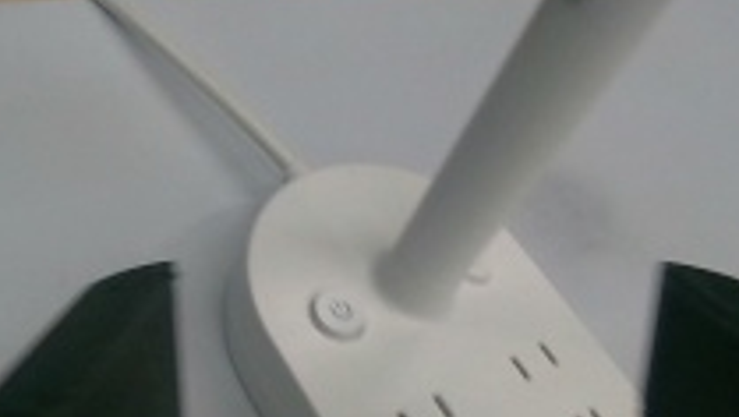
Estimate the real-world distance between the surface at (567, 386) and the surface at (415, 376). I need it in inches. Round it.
I get 2 inches.
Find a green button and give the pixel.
I don't see any green button in this image.
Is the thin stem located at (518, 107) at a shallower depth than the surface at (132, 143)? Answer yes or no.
yes
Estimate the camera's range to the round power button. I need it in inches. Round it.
Estimated at 8 inches.
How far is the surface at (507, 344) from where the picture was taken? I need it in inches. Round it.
The camera is 9 inches from the surface at (507, 344).
